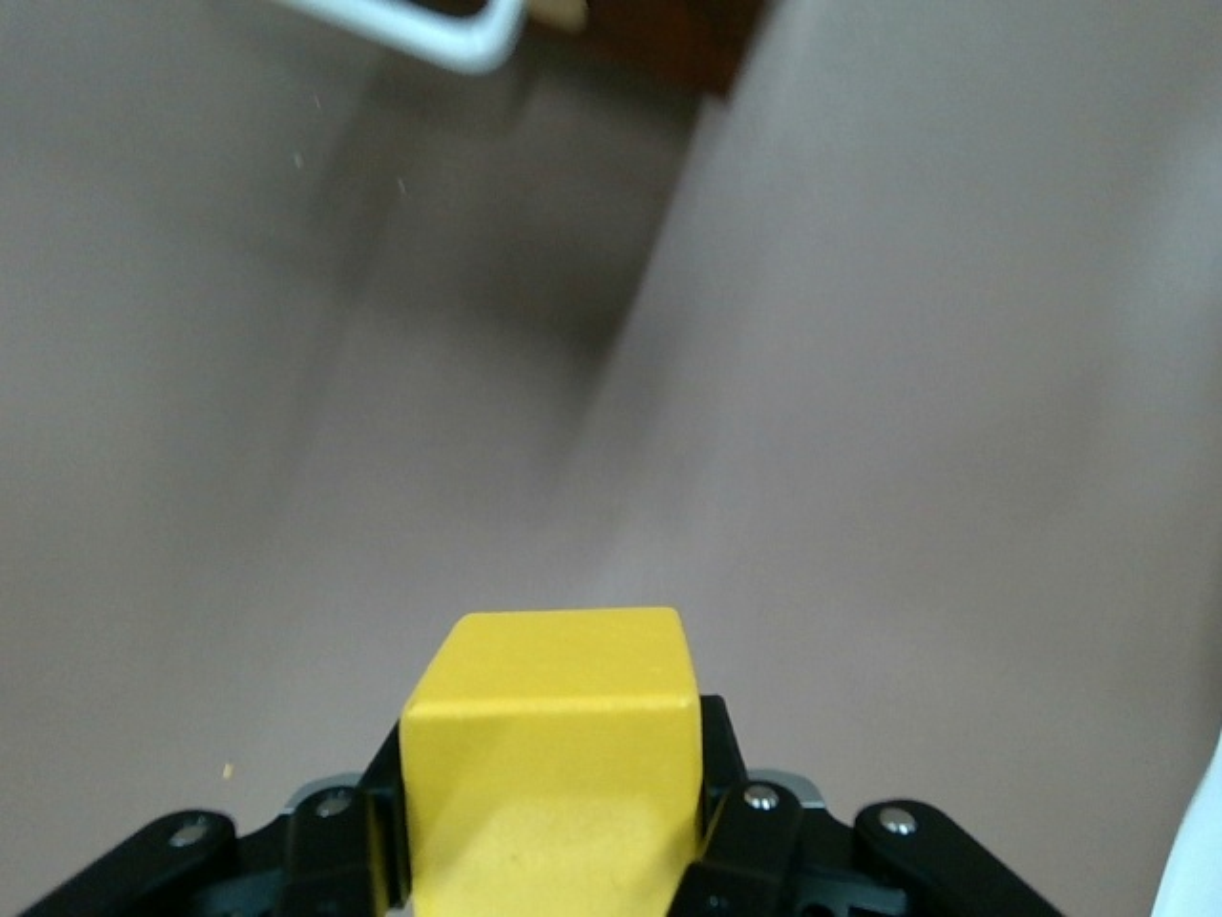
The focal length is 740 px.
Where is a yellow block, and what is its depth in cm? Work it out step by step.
Location: (548, 726)
Edge pixels: (403, 763), (701, 763)
Size in the image = 701 − 403 = 298 px
Real size ≈ 5.0 cm
Depth = focal length × real size ÷ size in the image = 740 × 5.0 ÷ 298 = 12.4 cm
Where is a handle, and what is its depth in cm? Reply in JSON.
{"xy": [478, 42], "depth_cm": 24.9}
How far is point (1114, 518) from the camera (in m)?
0.396
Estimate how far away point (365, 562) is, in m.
0.375
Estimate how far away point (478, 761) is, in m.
0.121
